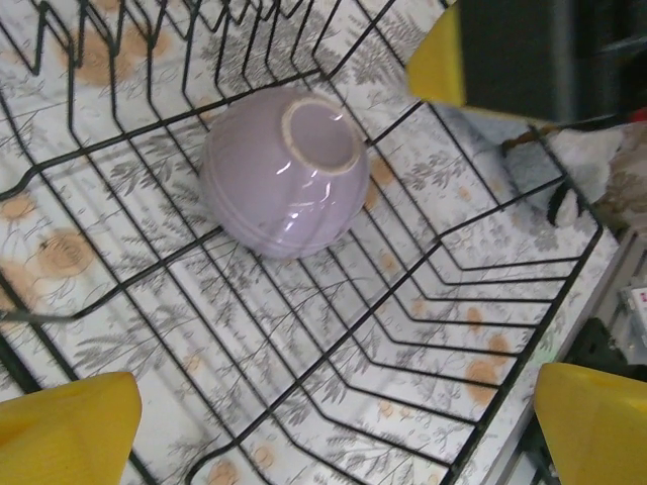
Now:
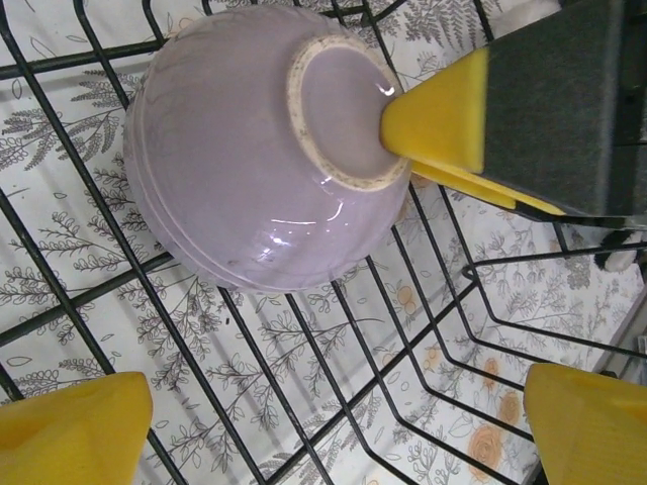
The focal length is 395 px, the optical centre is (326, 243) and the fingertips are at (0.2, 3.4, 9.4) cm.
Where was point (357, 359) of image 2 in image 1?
[356, 306]
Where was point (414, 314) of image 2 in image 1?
[398, 274]
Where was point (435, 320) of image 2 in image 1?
[409, 271]
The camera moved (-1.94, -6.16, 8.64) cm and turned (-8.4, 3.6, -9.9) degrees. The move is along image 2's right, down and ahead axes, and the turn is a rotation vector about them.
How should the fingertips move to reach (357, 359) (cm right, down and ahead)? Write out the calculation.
In image 1: (356, 306)
Lens distortion: small
With the camera's turn undone = (356, 306) rotated by (8.4, -3.6, 9.9) degrees = (325, 250)
Disparity in y = 250 - 359 = -109 px
Pixels from centre = 250 - 243 = 7 px
Depth = (focal length * move down - pixels from centre * move ahead) / disparity = (395 * (-6.16) - 7 * 8.64) / (-109) = (-2433.2 - 60.48) / (-109) = -2493.68 / (-109) = 22.9 cm
Right of the camera = (x - centre x) * depth / focal length = (357 - 326) * 22.9 / 395 = 1.8 cm
Down from the camera = (y - centre y) * depth / focal length = (359 - 243) * 22.9 / 395 = 6.7 cm
From the fingertips = (right, down, depth) - fingertips = (1.8, 6.7, 22.9) - (0.2, 3.4, 9.4) = (1.6, 3.3, 13.5) cm
Between the fingers? no
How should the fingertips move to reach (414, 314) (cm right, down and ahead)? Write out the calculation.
In image 1: (398, 274)
Lens distortion: small
With the camera's turn undone = (398, 274) rotated by (8.4, -3.6, 9.9) degrees = (371, 226)
Disparity in y = 226 - 314 = -88 px
Pixels from centre = 226 - 243 = -17 px
Depth = (focal length * move down - pixels from centre * move ahead) / disparity = (395 * (-6.16) - (-17) * 8.64) / (-88) = (-2433.2 - (-146.88)) / (-88) = -2286.32 / (-88) = 26.0 cm
Right of the camera = (x - centre x) * depth / focal length = (414 - 326) * 26.0 / 395 = 5.8 cm
Down from the camera = (y - centre y) * depth / focal length = (314 - 243) * 26.0 / 395 = 4.7 cm
From the fingertips = (right, down, depth) - fingertips = (5.8, 4.7, 26.0) - (0.2, 3.4, 9.4) = (5.6, 1.3, 16.6) cm
Between the fingers? no
